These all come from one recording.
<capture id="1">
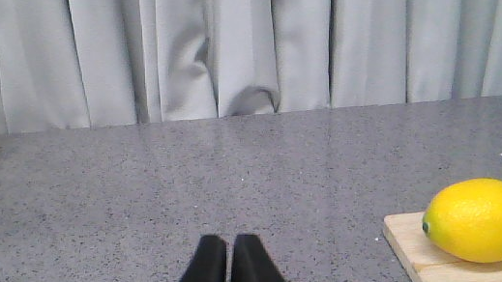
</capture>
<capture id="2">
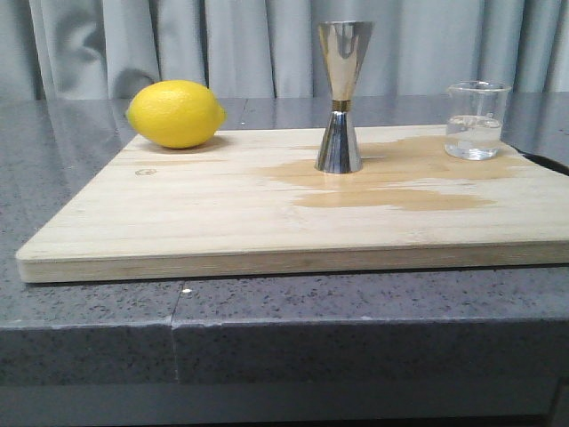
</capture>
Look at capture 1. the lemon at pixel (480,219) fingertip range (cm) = 30.5
